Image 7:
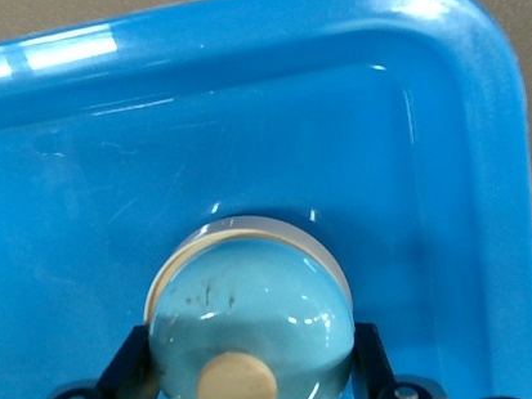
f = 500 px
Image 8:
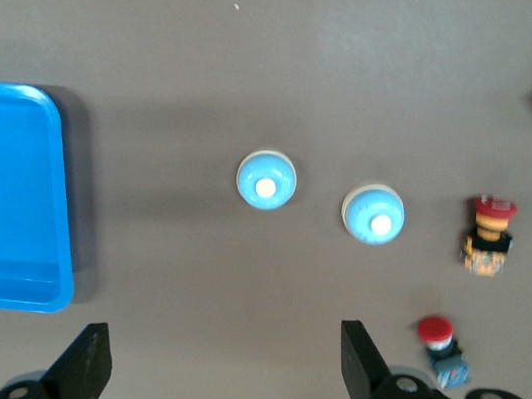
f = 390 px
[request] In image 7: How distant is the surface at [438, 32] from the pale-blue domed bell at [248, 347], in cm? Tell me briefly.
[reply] 8.6 cm or so.
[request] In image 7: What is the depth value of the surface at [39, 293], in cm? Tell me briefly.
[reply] Approximately 18.4 cm.
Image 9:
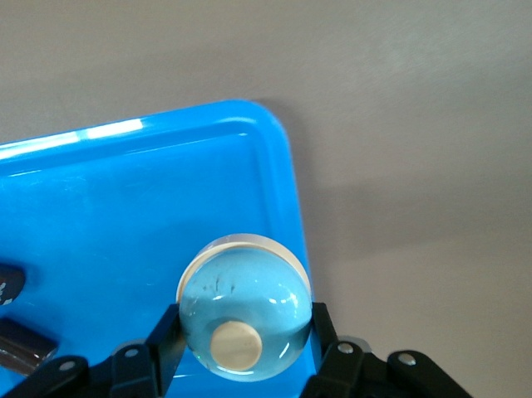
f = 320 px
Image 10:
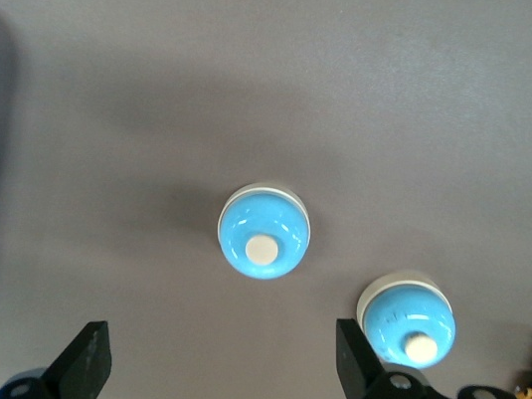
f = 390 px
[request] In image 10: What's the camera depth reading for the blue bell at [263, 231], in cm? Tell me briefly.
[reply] Roughly 23.6 cm.
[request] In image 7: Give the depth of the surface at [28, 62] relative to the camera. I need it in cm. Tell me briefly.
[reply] Approximately 12.3 cm.
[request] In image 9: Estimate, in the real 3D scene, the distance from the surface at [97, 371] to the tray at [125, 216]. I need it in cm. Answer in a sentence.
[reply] It comes to 17.6 cm.
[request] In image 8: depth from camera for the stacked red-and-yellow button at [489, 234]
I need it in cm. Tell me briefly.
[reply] Roughly 41.1 cm.
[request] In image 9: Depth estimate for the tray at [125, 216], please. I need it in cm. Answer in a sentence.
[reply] That's 26.8 cm.
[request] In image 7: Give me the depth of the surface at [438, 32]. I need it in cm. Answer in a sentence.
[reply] The surface at [438, 32] sits about 11.0 cm away.
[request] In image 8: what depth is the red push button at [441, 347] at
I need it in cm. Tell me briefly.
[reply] Roughly 44.8 cm.
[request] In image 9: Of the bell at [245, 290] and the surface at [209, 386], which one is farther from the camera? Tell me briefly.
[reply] Probably the surface at [209, 386].
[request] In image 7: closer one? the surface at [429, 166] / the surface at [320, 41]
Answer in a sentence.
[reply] The nearer one is the surface at [320, 41].
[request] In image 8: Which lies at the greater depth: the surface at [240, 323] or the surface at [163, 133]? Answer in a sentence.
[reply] The farther one is the surface at [240, 323].
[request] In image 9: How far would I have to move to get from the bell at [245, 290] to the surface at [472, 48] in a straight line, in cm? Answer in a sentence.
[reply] I'd say 23.6 cm.
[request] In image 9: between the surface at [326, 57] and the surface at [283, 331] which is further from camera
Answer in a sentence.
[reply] The surface at [326, 57] is deeper.
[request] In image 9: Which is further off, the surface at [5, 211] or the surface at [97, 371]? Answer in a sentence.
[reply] My answer is the surface at [5, 211].
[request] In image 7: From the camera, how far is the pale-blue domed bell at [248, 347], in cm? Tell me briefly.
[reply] 12.1 cm from the camera.
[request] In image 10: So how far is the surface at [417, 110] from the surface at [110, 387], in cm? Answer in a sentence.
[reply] It's about 32.6 cm.
